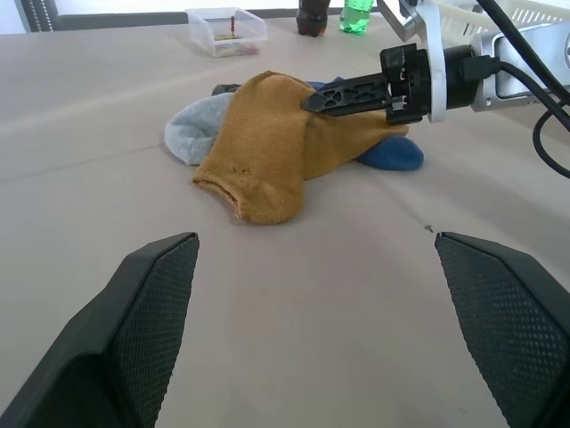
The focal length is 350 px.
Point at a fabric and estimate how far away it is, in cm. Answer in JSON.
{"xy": [191, 133], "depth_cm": 31.4}
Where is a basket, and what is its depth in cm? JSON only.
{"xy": [531, 15], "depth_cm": 62.2}
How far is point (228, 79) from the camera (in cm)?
46.7
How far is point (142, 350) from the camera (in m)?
0.065
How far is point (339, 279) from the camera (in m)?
0.227
